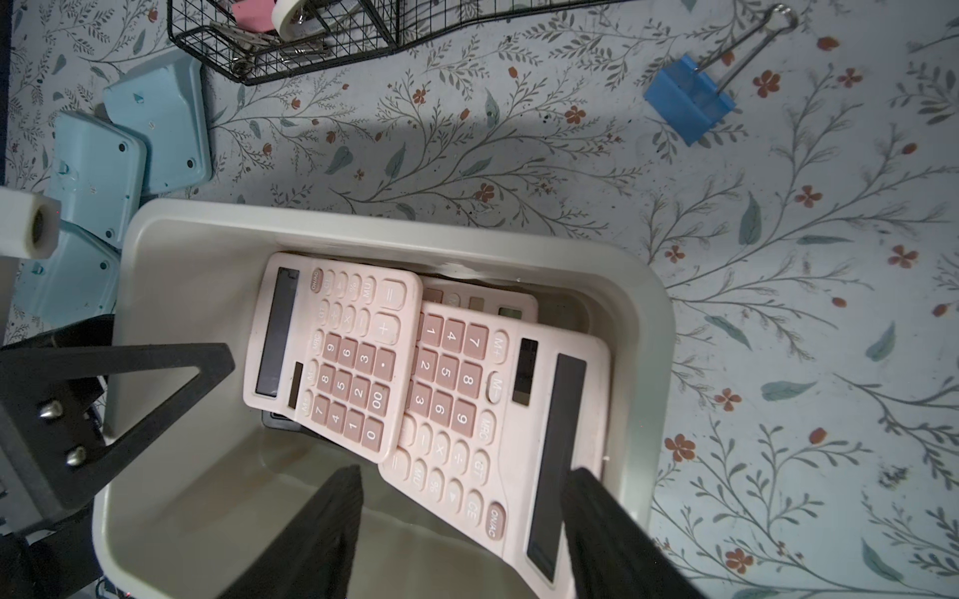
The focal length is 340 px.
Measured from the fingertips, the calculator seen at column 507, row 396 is 3.5 inches away.
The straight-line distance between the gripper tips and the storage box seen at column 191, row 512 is 9.9 inches.
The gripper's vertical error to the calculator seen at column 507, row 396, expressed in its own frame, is 1.5 inches down.
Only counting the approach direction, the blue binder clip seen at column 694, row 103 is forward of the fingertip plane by 7.8 inches.
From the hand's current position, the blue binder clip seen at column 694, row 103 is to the right.
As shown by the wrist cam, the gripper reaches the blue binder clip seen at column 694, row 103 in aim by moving up.
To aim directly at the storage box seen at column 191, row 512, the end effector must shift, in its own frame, down.
